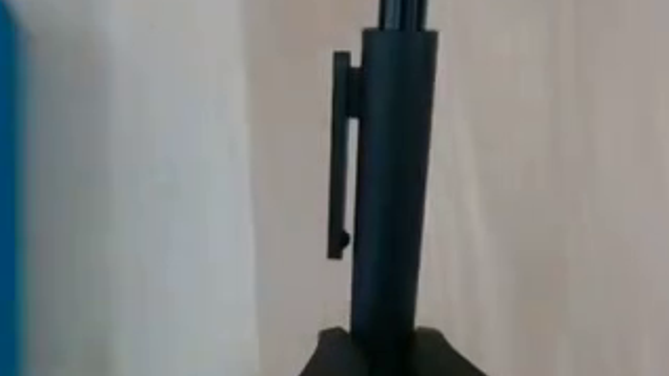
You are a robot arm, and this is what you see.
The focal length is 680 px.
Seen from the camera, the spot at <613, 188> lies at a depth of 20.7cm.
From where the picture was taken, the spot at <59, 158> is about 23.0cm away.
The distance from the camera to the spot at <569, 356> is 19.8cm.
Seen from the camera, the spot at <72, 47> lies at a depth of 23.8cm.
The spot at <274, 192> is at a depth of 21.9cm.
